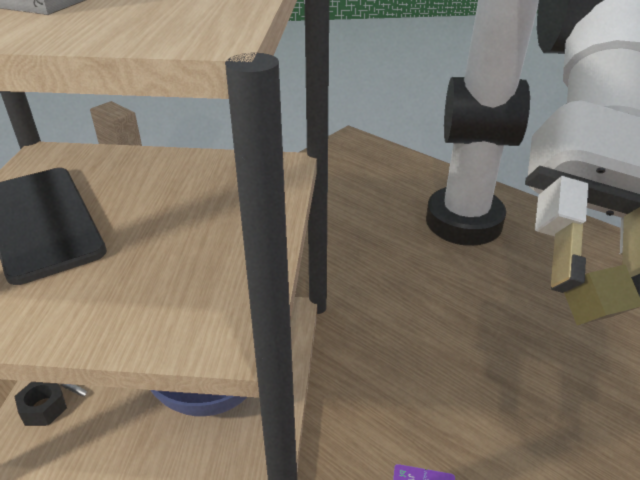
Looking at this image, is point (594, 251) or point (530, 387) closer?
point (530, 387)

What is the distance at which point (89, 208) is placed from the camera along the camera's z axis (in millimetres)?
486

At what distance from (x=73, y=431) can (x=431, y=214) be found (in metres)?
0.51

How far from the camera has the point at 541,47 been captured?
449mm

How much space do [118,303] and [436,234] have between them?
0.50 m

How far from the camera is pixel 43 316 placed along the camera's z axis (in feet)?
1.26

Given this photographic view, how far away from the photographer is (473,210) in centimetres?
77.1

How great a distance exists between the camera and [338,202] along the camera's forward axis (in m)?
0.87

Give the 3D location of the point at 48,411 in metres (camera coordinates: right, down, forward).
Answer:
(-0.252, 0.159, 0.535)

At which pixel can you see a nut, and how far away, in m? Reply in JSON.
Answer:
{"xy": [43, 410], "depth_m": 0.530}

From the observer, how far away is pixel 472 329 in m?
0.66

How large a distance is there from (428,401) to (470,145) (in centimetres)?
32.2

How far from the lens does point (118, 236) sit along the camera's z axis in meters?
0.46

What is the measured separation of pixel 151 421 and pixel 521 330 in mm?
412

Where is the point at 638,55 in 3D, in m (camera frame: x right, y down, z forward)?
(0.205, -0.119, 0.370)

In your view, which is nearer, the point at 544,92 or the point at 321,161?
the point at 321,161

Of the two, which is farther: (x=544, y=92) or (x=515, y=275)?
(x=544, y=92)

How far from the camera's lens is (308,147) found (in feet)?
1.81
